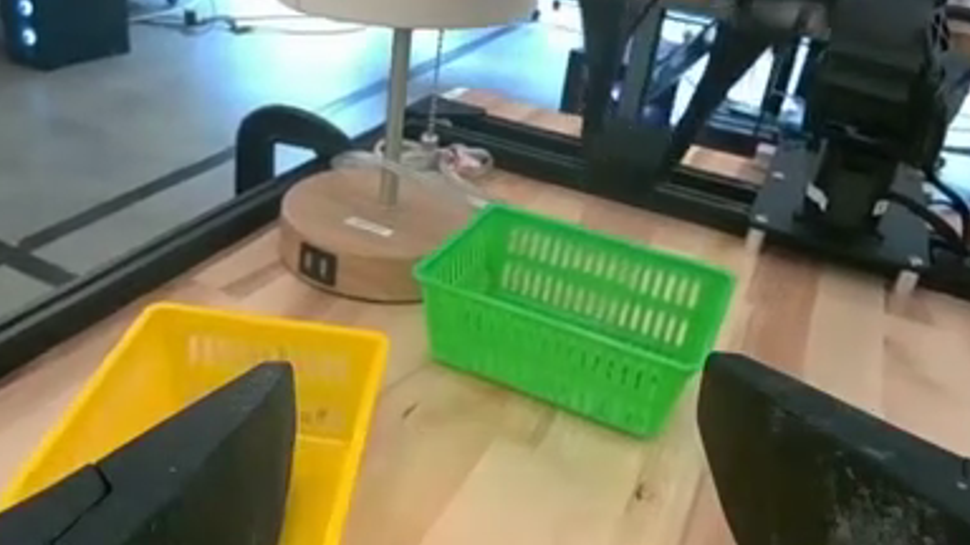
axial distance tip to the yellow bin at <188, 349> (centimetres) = 23.8
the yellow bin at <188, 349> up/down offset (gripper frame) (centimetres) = 11.6 down
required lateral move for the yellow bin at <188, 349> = left
